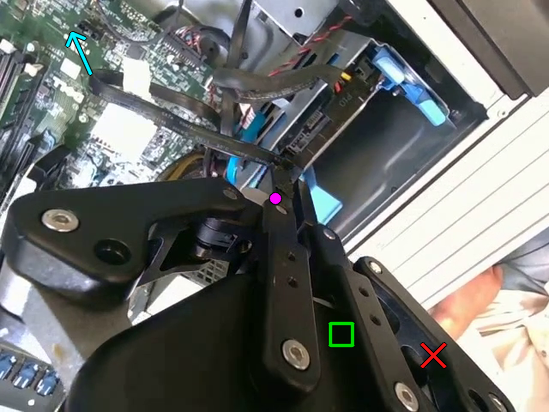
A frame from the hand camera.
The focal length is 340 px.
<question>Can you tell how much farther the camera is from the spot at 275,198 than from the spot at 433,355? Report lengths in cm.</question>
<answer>3.9 centimetres</answer>
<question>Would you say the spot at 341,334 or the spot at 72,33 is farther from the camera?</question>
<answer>the spot at 72,33</answer>
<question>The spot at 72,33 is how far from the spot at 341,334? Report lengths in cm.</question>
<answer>30.7 centimetres</answer>
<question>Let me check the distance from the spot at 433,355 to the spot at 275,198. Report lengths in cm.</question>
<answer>7.1 centimetres</answer>
